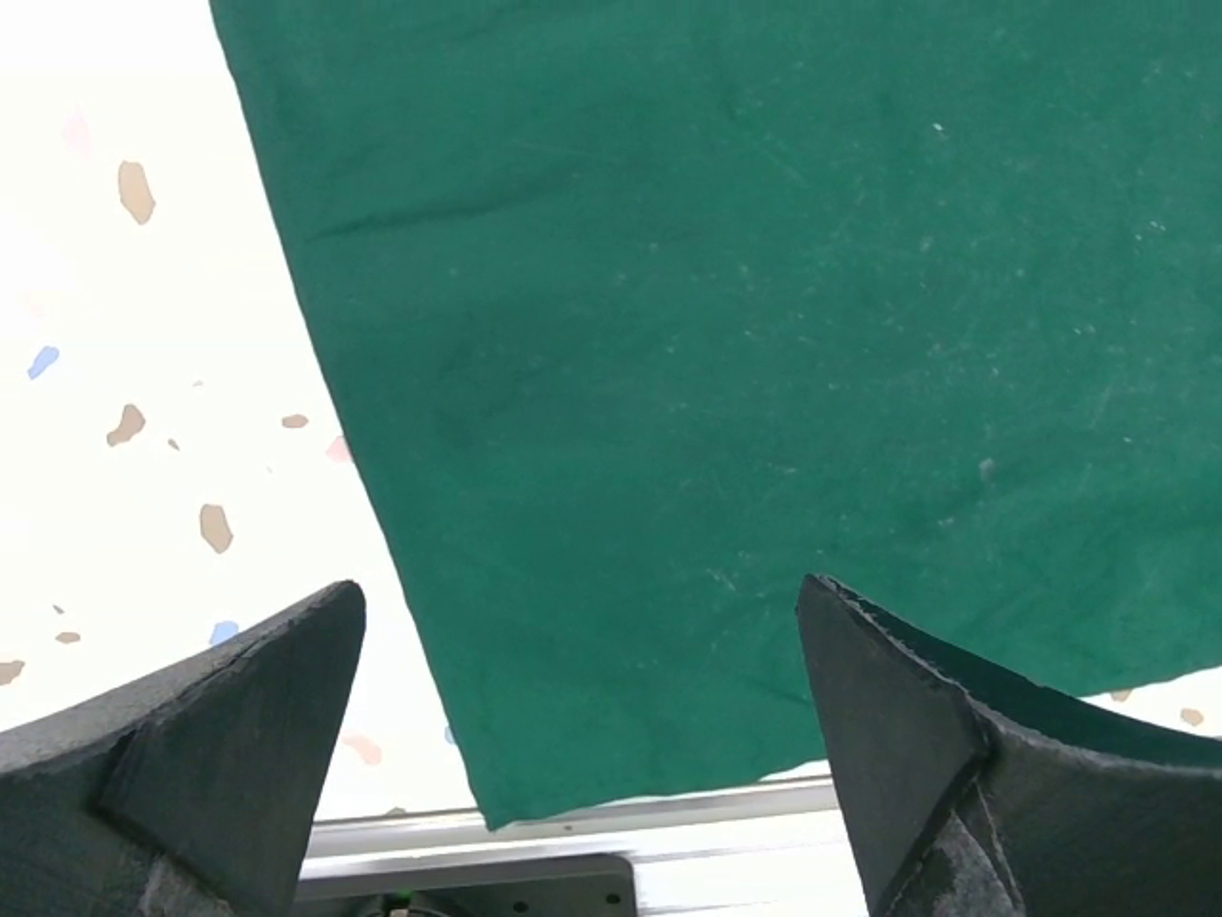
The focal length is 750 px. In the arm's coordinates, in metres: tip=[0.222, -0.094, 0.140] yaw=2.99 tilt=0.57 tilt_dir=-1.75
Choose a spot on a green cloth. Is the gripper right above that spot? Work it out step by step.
Green cloth: pixel (701, 304)
Going straight down, the gripper lands at: (590, 436)
Offset right in the image ≈ 0.038 m
Offset up in the image ≈ 0.047 m
Image right, in the arm's axes = (cos(yaw), sin(yaw)) = (cos(2.99), sin(2.99)) = (-0.989, 0.151)
Image up, in the arm's axes = (-sin(yaw), cos(yaw)) = (-0.151, -0.989)
Move = offset right · image right + offset up · image up = 0.038 · (-0.989, 0.151) + 0.047 · (-0.151, -0.989) = (-0.045, -0.041) m
New position = tip + move = (0.222, -0.094) + (-0.045, -0.041) = (0.177, -0.135) m
Distance to move = √((-0.045)² + (-0.041)²) = 0.061 m
Lined up (within 0.02 m)? 0.061 ≥ 0.02, so no
